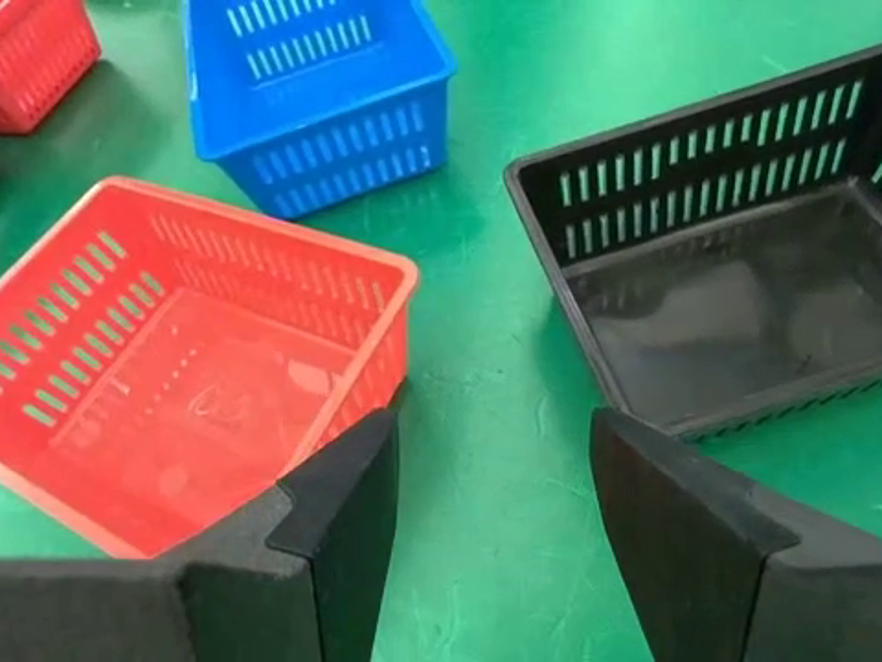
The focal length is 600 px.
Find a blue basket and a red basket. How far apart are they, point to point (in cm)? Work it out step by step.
Blue basket: at (318, 72), depth ≈ 36.1 cm
Red basket: at (180, 346), depth ≈ 25.8 cm
Gap in the image plane ≈ 16.9 cm
Depth gap = 36.1 - 25.8 = 10.3 cm
Distance = √(gap in the image plane² + depth gap²) = √(16.9² + 10.3²) = 19.8 cm
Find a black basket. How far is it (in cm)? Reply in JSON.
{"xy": [776, 232], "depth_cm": 23.6}
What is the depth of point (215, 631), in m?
0.04
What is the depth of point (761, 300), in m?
0.22
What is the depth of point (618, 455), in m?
0.09
